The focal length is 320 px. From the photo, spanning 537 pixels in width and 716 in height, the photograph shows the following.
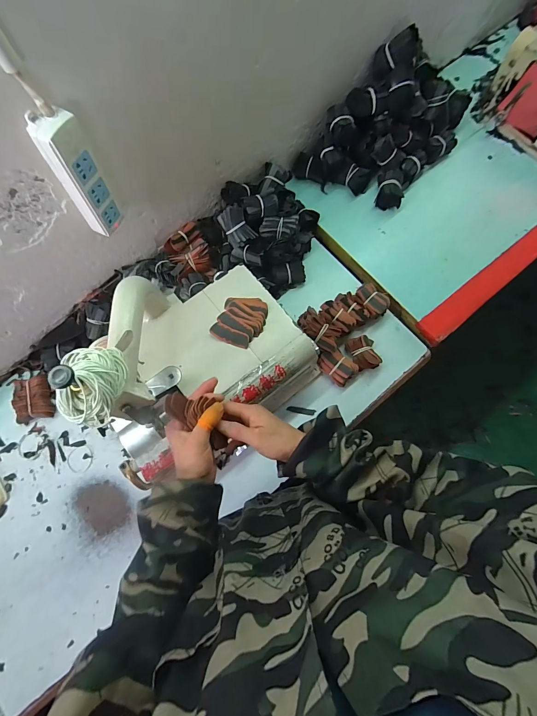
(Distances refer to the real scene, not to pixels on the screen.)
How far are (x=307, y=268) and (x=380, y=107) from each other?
36.2 centimetres

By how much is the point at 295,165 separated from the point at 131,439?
2.272 ft

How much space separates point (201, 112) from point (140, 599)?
69.0 centimetres

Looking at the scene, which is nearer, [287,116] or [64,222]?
[64,222]

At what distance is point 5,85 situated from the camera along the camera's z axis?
350 millimetres

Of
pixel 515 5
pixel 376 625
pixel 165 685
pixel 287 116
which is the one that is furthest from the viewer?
pixel 515 5

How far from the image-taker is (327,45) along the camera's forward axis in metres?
0.587

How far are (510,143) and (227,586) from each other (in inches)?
42.92

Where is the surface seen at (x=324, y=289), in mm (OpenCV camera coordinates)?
(124, -152, 699)

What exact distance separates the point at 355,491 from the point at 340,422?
85 millimetres

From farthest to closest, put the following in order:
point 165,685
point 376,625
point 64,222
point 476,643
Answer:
point 64,222
point 165,685
point 376,625
point 476,643

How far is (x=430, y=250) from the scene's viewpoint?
0.714m

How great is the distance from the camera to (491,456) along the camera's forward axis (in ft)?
4.291

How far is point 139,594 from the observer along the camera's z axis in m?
0.338

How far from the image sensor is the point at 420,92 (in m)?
0.691

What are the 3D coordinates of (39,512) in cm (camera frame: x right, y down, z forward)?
(-43.2, 29.2, 59.8)

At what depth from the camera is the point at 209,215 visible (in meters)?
0.706

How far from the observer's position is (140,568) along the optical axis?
0.350 metres

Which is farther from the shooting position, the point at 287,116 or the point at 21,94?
the point at 287,116

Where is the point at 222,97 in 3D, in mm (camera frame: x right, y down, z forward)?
(-76, -429, 522)

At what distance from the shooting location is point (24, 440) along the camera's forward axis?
63.8cm

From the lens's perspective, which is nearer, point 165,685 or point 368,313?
point 165,685

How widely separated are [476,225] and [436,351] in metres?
0.847
